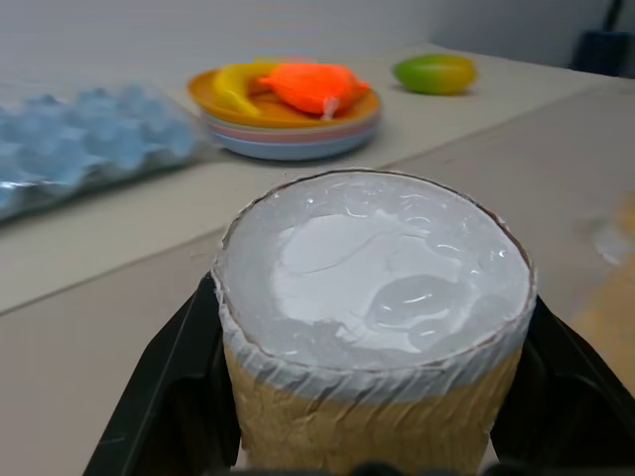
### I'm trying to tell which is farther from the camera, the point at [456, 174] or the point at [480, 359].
The point at [456, 174].

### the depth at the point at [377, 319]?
Around 6.0 centimeters.

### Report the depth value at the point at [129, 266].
Around 24.2 centimeters.

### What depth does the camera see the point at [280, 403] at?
Around 5.5 centimeters.

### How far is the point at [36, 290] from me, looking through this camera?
Around 22.3 centimeters.

